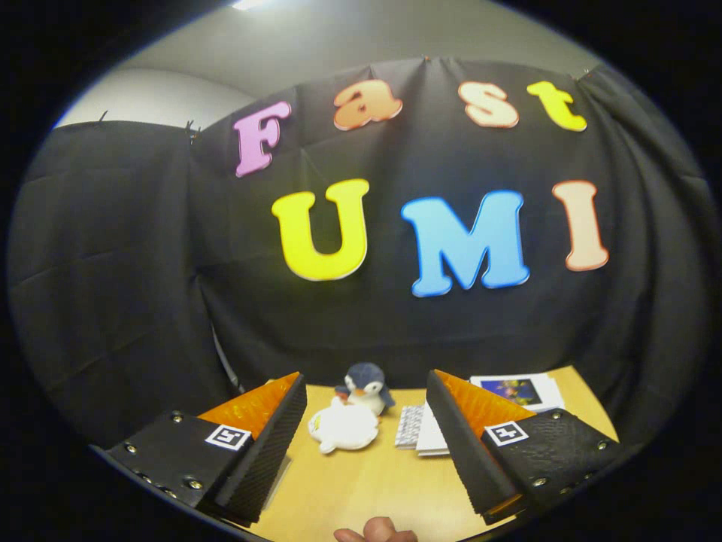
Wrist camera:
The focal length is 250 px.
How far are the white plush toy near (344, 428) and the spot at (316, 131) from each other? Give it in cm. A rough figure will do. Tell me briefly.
Straight line: 105 centimetres.

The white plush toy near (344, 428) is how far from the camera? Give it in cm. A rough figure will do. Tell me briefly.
About 48 centimetres from the camera.

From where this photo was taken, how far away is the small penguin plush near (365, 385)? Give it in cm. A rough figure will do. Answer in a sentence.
That's 56 centimetres.

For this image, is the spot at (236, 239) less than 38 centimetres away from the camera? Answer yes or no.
no

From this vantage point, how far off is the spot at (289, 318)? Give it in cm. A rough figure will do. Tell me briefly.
88 centimetres.

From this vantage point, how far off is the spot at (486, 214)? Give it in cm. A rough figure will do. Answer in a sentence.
I'd estimate 62 centimetres.

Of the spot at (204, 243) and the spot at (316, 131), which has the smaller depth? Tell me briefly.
Closer: the spot at (316, 131)

